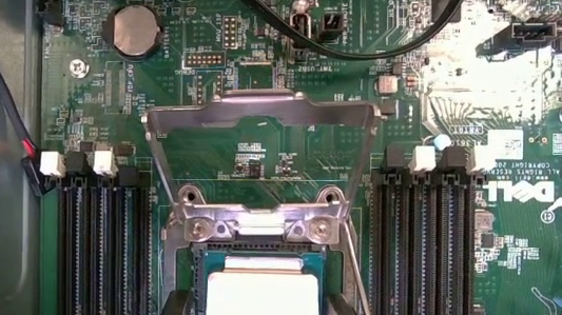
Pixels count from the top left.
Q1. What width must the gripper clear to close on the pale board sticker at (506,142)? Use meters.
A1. 0.013m

